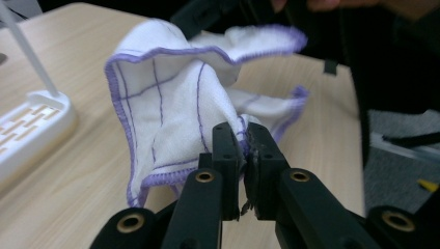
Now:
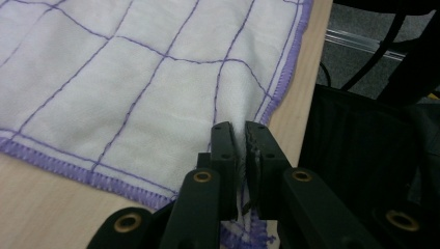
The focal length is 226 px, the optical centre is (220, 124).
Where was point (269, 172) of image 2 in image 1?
on the gripper
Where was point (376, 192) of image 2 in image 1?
out of view
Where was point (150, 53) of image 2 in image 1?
out of view
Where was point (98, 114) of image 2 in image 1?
out of view
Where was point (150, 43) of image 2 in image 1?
out of view
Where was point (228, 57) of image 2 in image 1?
out of view
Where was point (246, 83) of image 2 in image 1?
out of view
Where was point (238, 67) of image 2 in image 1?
out of view
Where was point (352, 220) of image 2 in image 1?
on the gripper
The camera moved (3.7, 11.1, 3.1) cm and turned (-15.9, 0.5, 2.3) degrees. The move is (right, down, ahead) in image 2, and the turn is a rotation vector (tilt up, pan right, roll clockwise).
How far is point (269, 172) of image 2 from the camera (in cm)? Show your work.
In image 1: it moves with the camera, so can't triangulate
Depth ≈ 7.4 cm
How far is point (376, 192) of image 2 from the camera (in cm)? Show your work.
In image 1: out of view, so can't triangulate
Depth ≈ 20.6 cm
